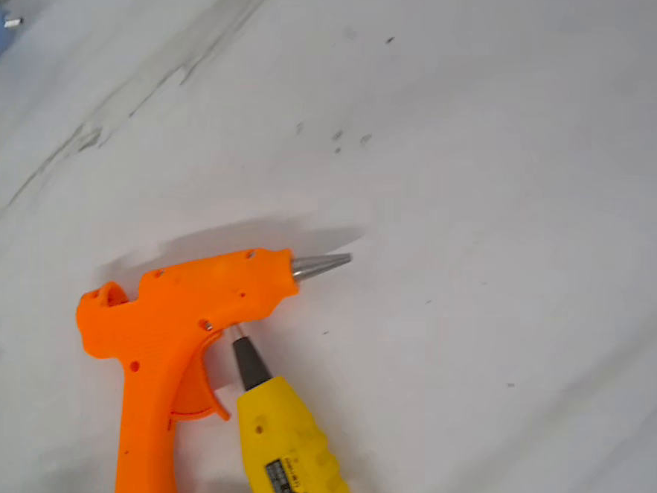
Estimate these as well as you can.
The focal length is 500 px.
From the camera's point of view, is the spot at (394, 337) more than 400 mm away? No.
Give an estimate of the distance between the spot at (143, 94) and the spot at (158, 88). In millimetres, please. 8 mm.
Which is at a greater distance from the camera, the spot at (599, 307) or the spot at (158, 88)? The spot at (158, 88).
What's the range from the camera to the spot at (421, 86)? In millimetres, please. 235 mm.
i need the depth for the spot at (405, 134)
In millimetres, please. 232 mm.
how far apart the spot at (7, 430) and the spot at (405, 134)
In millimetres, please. 235 mm.
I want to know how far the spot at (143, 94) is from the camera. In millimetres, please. 256 mm.
